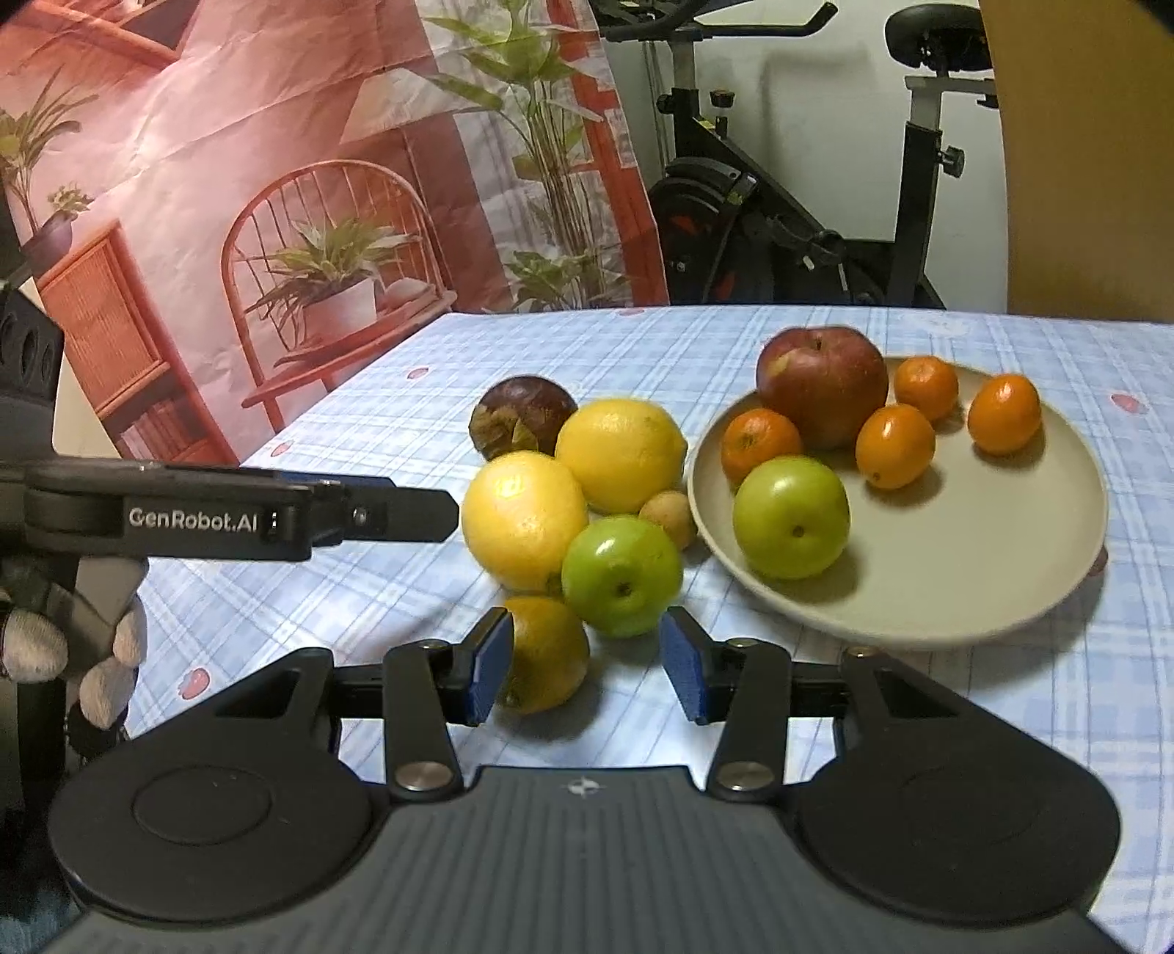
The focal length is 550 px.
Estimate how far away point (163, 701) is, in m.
0.236
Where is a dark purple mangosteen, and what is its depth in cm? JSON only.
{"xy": [523, 426], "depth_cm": 27.4}
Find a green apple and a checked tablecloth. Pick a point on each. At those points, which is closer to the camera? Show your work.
Green apple: pixel (622, 574), depth: about 18.7 cm
Checked tablecloth: pixel (990, 679), depth: about 14.1 cm
Depths: 14.1 < 18.7
Answer: checked tablecloth
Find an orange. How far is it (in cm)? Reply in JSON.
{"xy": [547, 665], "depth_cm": 17.3}
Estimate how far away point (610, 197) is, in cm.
106.1
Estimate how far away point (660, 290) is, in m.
1.212
